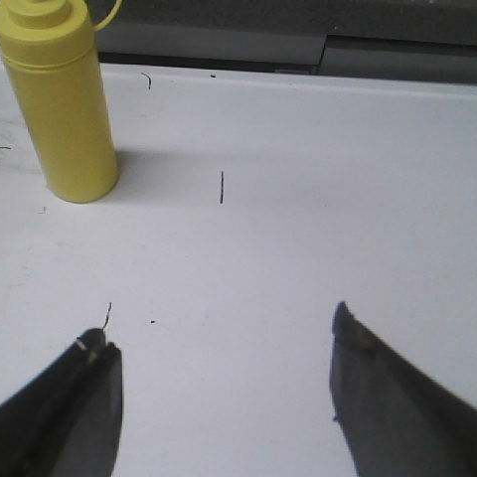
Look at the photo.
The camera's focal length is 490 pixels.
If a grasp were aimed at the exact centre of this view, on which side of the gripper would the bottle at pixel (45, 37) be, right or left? left
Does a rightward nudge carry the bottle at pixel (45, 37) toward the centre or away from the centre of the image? toward the centre
